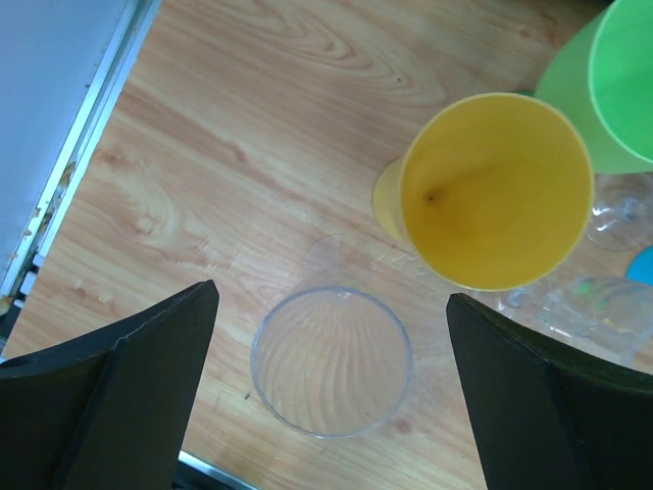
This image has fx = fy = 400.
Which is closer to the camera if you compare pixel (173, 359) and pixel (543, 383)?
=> pixel (543, 383)
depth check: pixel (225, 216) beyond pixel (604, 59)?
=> yep
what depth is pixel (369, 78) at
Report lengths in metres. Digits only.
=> 0.324
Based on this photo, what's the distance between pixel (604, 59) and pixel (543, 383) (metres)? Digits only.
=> 0.230
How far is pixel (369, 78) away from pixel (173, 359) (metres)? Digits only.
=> 0.281
